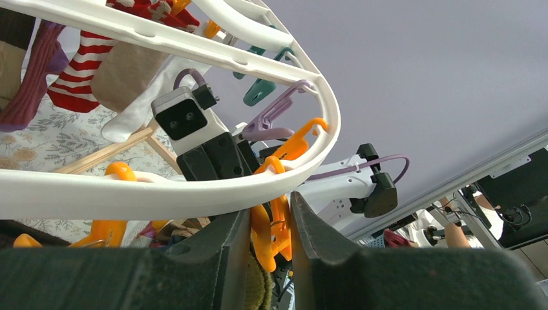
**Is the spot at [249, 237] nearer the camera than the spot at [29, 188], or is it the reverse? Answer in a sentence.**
For the spot at [249, 237] versus the spot at [29, 188], closer to the camera is the spot at [29, 188].

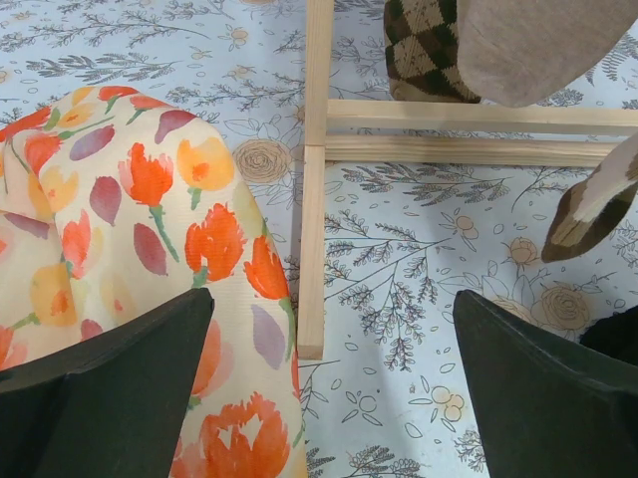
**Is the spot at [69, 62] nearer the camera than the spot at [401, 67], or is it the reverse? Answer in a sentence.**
For the spot at [69, 62] versus the spot at [401, 67], closer to the camera is the spot at [401, 67].

